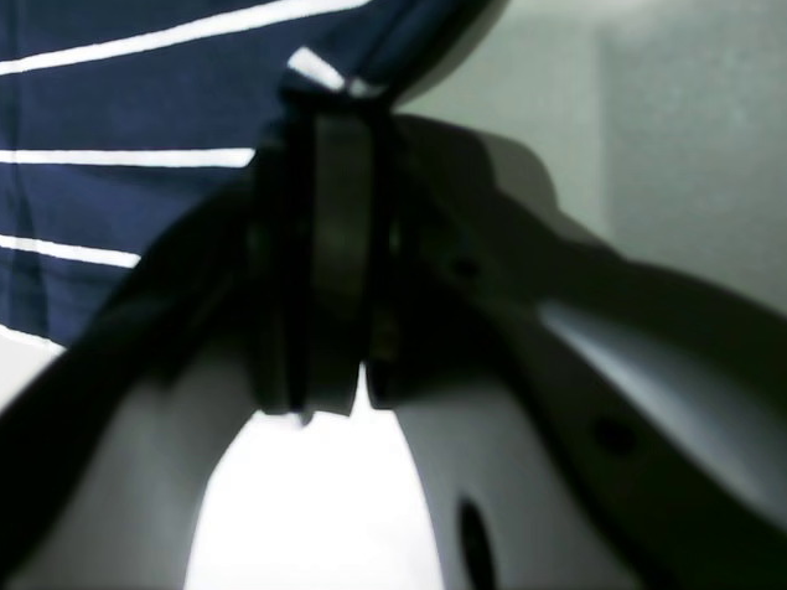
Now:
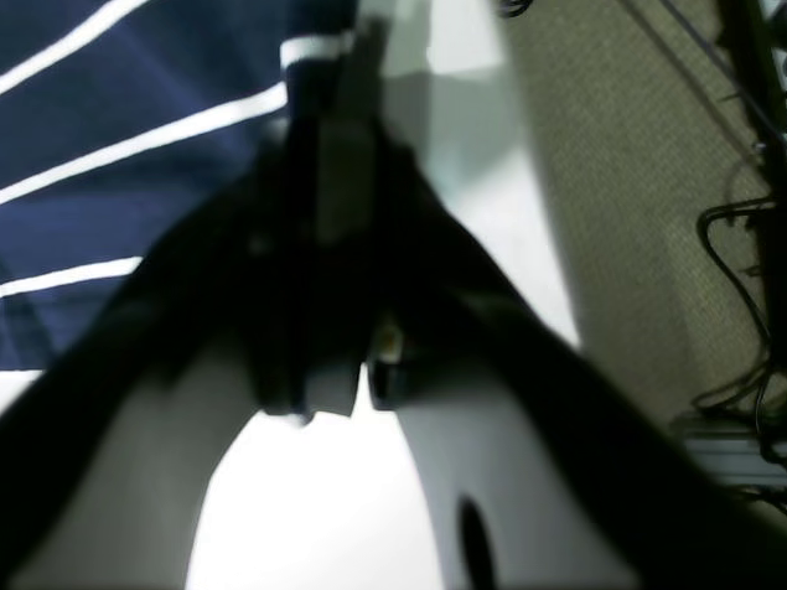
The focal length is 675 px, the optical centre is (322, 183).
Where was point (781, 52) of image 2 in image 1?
out of view
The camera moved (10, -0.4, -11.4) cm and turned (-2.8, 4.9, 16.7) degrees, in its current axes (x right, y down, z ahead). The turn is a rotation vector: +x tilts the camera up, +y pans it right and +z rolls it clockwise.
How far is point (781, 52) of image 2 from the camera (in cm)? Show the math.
Match in image 1: out of view, so can't triangulate
Estimated depth: about 63.5 cm
